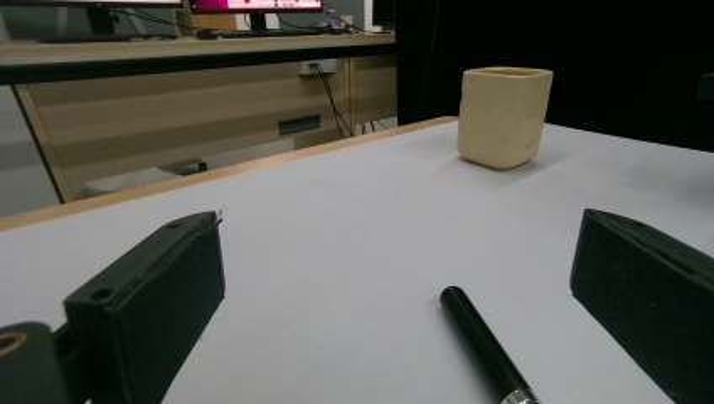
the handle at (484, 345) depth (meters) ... 0.18
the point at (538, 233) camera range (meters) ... 0.31
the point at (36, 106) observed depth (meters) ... 1.10
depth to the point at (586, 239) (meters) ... 0.09
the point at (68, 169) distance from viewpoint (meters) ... 1.20
